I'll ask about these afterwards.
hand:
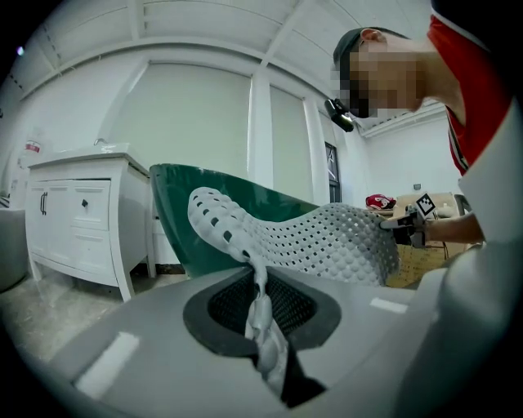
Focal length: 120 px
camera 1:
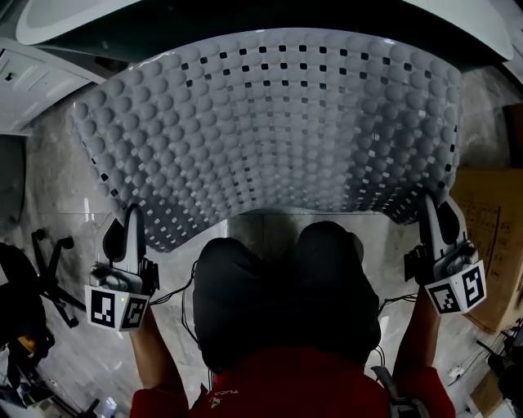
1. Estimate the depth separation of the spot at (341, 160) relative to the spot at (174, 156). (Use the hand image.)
117 cm
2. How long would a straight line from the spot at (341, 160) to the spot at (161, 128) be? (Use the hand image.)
286 cm
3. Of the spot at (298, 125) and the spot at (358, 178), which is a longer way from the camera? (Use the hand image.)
The spot at (358, 178)
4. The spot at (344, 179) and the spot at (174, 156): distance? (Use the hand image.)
268 cm
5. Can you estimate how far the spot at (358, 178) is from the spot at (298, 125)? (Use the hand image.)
156 cm
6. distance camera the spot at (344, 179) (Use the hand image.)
209 cm
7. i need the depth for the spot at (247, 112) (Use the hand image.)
122 cm
